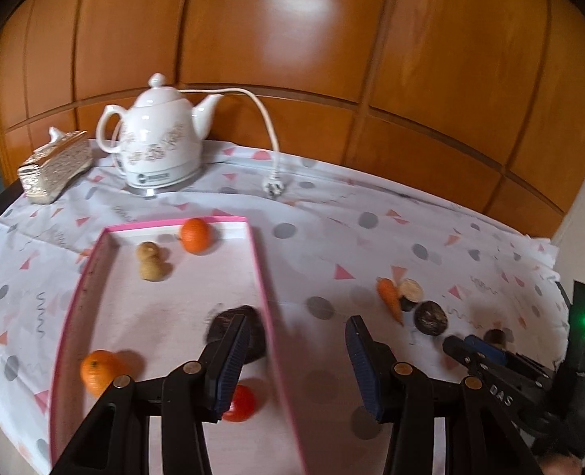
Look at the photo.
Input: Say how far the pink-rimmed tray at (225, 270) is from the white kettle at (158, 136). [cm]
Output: That's roughly 23.1cm.
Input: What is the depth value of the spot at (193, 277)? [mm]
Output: Approximately 237mm.
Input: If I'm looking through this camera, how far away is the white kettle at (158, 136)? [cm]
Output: Maybe 30.5cm.
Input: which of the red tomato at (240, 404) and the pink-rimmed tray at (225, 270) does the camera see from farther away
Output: That would be the pink-rimmed tray.
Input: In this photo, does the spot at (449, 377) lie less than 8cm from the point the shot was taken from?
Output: no
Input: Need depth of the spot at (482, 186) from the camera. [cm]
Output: Depth: 44.6cm.
